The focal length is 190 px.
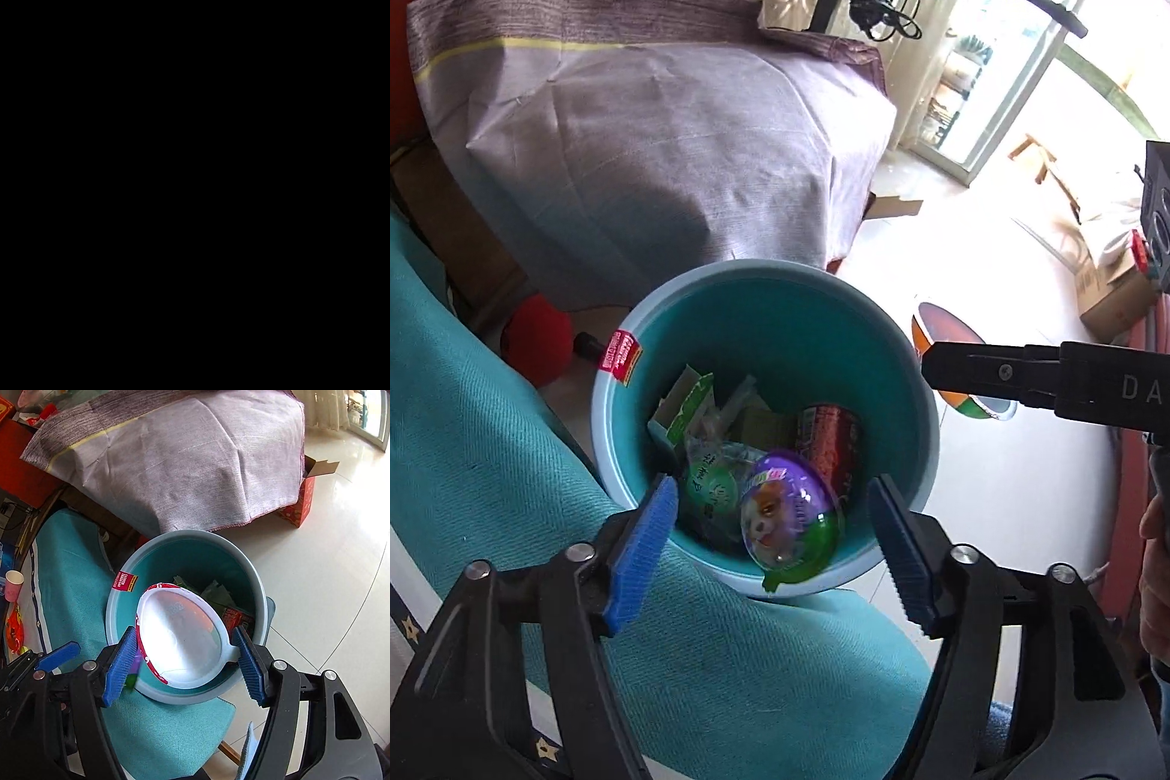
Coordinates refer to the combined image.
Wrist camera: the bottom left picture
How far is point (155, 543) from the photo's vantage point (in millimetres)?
263

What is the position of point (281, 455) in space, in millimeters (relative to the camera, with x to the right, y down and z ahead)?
(175, -255, 270)

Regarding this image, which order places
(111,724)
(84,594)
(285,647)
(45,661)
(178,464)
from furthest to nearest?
(285,647), (84,594), (178,464), (111,724), (45,661)

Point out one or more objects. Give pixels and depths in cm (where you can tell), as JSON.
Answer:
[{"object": "pale tiled floor", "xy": [338, 570], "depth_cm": 50.6}, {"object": "pink paper cup", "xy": [14, 582]}, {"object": "bin", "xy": [188, 534], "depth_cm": 24.4}, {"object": "grey-purple cloth", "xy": [188, 456], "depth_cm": 23.5}]

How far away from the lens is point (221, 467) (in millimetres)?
231

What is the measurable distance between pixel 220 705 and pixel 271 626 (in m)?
0.365

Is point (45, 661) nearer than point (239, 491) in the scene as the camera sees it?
Yes

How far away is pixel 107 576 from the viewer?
1.241 feet

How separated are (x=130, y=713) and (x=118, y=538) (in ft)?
2.113

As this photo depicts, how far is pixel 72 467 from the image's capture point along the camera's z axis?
1.085 feet

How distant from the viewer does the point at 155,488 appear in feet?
0.834

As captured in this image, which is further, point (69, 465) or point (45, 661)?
point (69, 465)

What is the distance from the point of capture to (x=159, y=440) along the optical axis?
25.2 cm

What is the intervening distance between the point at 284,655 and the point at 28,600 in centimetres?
77.0

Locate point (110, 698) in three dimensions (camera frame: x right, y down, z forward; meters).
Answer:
(-0.036, 0.050, 0.063)

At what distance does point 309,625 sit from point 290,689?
0.570 m

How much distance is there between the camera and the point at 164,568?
319 mm

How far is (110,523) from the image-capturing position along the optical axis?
59.6 centimetres
